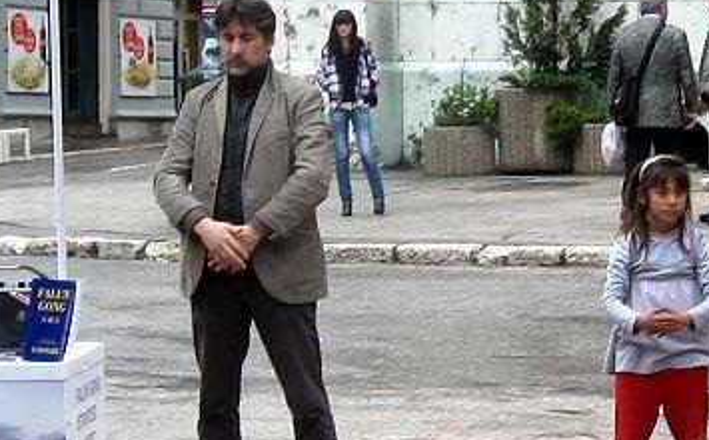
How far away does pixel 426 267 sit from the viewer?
18.0 meters

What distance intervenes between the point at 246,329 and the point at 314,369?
0.97 feet

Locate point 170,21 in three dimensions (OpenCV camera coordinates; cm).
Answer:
(-339, -367, 4639)

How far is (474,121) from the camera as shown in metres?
25.3

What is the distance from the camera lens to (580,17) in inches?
984

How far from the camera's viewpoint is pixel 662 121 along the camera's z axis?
17846 mm

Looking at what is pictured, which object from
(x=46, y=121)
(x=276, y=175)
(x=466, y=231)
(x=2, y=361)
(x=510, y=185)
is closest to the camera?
(x=2, y=361)

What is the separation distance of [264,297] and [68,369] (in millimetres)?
2008

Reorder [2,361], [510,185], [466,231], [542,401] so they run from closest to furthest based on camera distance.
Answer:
[2,361] < [542,401] < [466,231] < [510,185]

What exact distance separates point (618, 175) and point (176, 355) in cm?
1095

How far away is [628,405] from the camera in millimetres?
8199

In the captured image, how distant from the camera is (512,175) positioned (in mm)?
24872

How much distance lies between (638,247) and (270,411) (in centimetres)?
351

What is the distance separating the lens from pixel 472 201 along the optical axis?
866 inches

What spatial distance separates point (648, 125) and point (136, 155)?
794 inches

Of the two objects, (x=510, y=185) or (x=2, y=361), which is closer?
(x=2, y=361)

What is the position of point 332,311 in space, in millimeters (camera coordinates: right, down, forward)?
(-134, 557, 15344)

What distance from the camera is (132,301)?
52.4ft

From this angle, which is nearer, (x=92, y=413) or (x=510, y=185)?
(x=92, y=413)

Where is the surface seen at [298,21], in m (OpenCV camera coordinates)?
(-0.58, -2.07, 26.16)

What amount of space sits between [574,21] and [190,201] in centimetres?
1714

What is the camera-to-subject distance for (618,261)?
824 cm

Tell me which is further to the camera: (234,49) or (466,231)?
(466,231)
